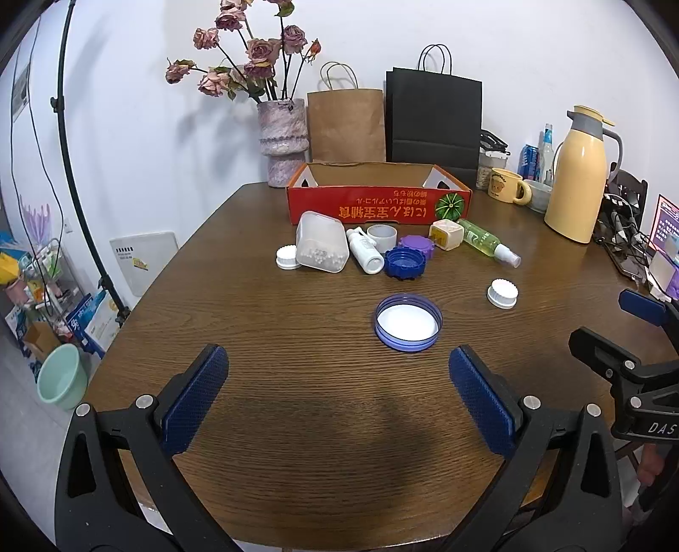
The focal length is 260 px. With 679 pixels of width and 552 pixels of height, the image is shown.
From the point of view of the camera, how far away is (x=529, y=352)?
20.6cm

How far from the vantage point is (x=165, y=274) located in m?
0.342

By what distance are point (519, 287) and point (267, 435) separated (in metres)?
0.342

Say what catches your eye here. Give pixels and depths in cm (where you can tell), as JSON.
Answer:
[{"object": "white cap", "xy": [502, 293], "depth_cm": 26.1}, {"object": "clear container", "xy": [321, 242]}, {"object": "red cardboard box", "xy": [378, 208], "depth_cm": 43.3}, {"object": "purple cap", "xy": [416, 246], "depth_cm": 34.9}, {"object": "cream cube", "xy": [446, 234], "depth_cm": 35.7}, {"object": "green spray bottle", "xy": [488, 242], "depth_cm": 34.5}]

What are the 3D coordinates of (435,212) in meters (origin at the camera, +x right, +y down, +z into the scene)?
(0.172, -0.099, 0.433)

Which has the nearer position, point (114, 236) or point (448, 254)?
point (448, 254)

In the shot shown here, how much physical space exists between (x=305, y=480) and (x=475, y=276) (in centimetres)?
30.8

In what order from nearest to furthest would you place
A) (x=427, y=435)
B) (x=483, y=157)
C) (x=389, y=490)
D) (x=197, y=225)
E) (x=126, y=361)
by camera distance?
1. (x=389, y=490)
2. (x=427, y=435)
3. (x=126, y=361)
4. (x=483, y=157)
5. (x=197, y=225)

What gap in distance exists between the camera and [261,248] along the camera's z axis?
39.4 centimetres

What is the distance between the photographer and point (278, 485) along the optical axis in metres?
0.129

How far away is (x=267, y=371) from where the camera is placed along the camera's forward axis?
0.695ft

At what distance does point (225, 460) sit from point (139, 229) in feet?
3.431

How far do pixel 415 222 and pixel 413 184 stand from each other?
8.83 inches

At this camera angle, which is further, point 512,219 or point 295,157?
point 295,157

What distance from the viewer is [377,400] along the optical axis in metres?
0.187

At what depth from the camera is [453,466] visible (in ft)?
0.434

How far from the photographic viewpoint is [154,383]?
18.8cm

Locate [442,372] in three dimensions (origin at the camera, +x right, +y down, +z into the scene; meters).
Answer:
(0.092, 0.091, 0.203)
